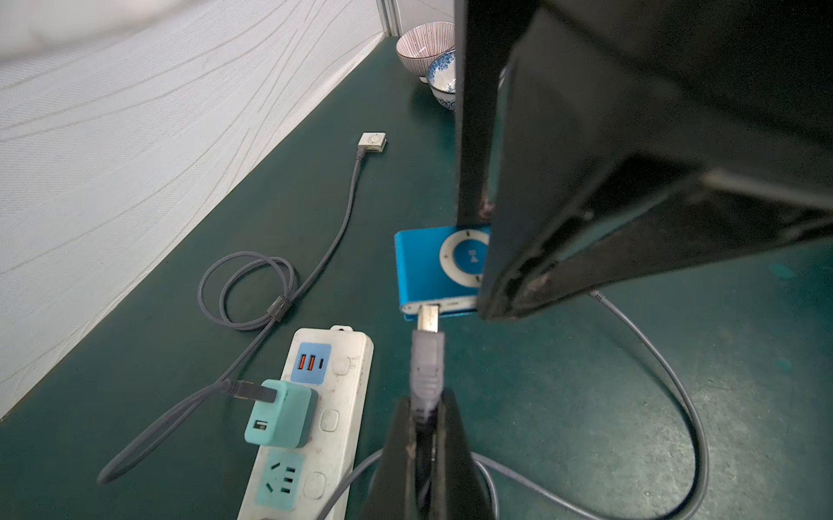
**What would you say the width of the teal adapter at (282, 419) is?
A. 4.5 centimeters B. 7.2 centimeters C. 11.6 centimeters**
A.

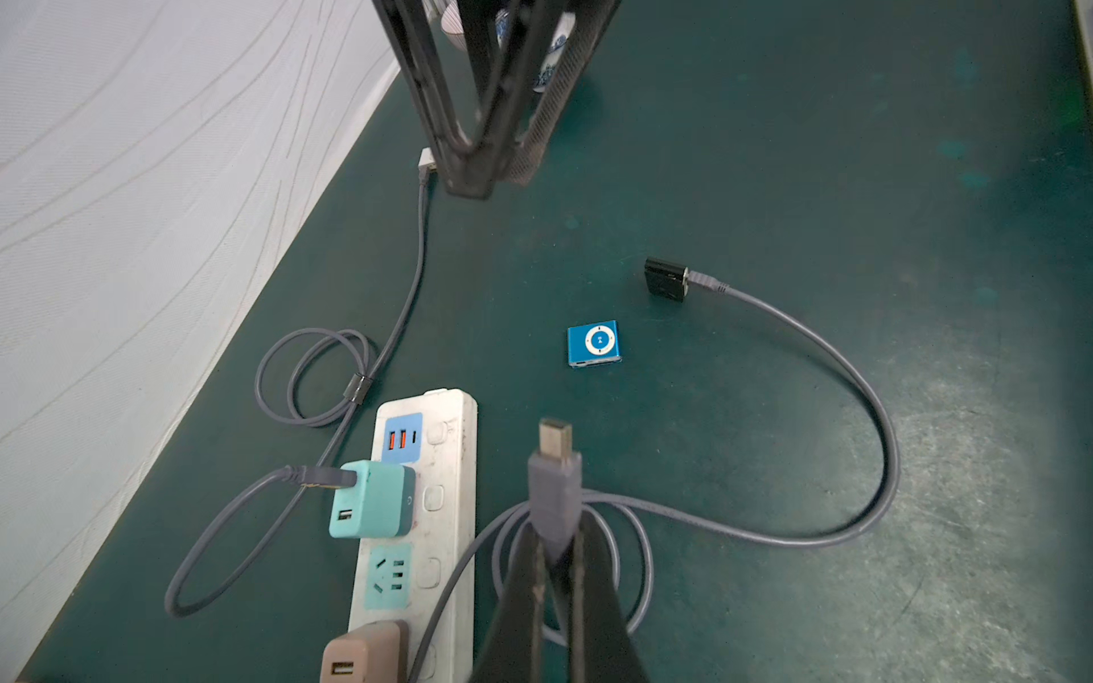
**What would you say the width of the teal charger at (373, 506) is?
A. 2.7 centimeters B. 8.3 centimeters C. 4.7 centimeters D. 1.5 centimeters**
C.

